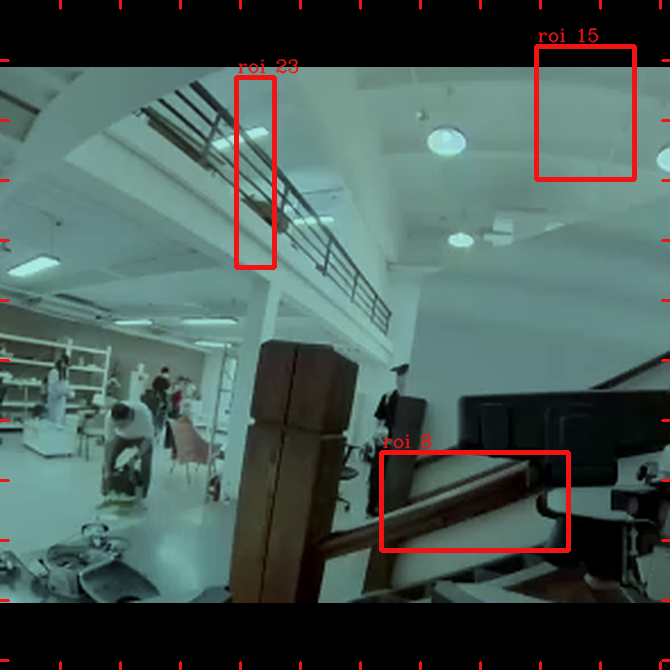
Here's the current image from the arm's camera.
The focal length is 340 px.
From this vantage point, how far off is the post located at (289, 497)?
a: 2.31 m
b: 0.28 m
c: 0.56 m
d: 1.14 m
c
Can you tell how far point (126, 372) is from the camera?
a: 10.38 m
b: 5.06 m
b
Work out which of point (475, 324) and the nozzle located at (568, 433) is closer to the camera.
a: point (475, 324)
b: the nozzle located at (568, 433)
b
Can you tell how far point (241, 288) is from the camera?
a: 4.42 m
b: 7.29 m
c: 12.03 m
a
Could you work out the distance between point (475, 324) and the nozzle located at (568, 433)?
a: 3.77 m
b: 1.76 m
b
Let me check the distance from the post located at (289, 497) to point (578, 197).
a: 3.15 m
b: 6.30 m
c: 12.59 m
b
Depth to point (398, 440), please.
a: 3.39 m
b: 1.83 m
b
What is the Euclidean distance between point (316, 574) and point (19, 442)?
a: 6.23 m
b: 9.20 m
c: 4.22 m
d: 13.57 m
a
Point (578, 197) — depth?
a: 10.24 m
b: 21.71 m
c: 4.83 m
c
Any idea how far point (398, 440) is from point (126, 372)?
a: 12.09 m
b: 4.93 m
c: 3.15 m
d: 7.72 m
b
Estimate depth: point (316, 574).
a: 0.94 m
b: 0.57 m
b
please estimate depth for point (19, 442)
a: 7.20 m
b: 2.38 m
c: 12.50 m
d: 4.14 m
d
